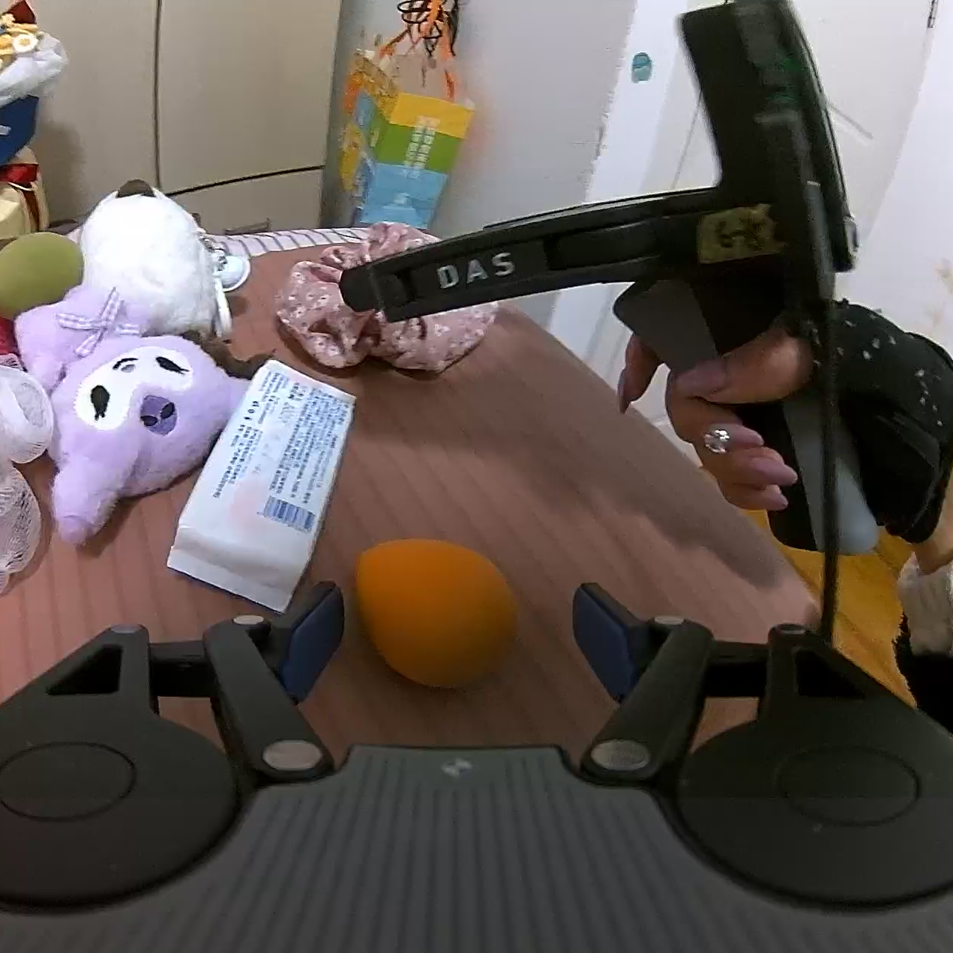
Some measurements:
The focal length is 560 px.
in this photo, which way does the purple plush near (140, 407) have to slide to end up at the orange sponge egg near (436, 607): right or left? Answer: right
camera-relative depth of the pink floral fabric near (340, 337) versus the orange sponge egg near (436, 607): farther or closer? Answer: farther
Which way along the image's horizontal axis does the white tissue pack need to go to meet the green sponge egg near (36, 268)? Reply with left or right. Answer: left
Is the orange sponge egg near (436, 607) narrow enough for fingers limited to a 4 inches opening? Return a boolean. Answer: true
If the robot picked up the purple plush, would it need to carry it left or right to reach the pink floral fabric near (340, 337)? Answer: right
